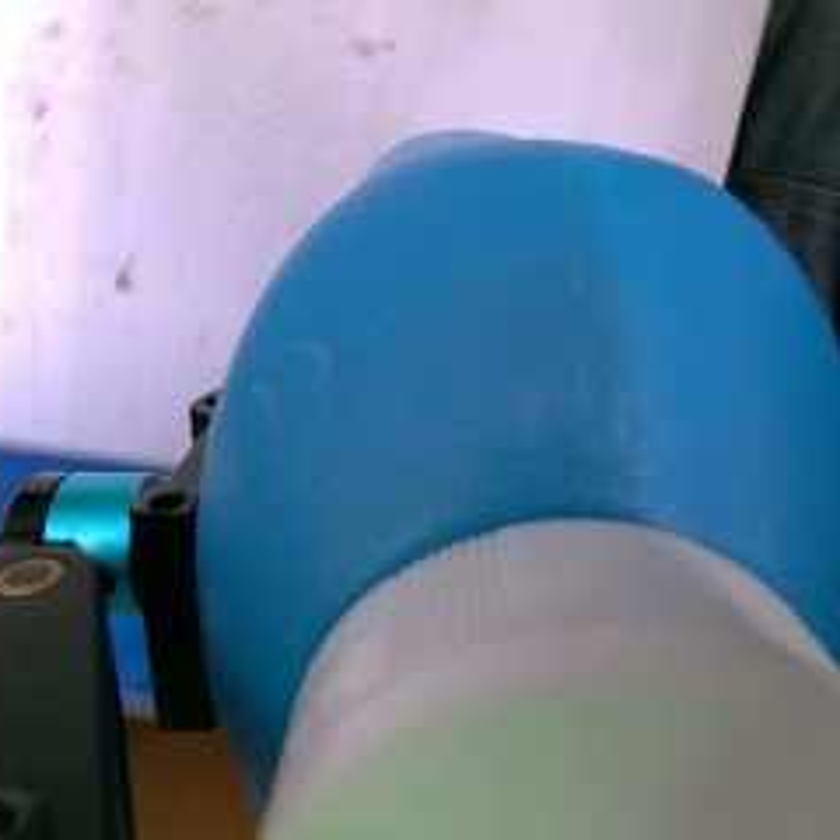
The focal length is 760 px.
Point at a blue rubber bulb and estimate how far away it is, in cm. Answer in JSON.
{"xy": [540, 348], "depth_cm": 7.8}
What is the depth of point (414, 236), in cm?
8.4
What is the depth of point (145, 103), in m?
0.311
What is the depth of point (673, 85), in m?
0.318
